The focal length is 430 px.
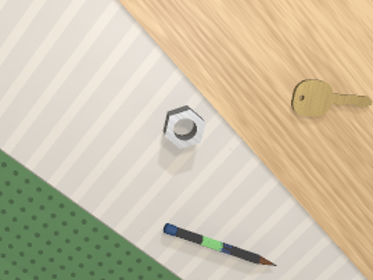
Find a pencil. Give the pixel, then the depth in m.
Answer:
(215,244), 0.351 m

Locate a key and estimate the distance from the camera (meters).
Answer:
(320,99), 0.329 meters

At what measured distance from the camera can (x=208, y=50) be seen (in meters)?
0.309

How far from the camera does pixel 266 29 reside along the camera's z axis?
1.020 ft

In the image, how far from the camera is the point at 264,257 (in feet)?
1.211

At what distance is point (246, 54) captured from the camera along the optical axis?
1.030 feet

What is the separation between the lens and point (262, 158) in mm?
340

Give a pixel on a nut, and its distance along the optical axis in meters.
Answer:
[187, 137], 0.319 meters
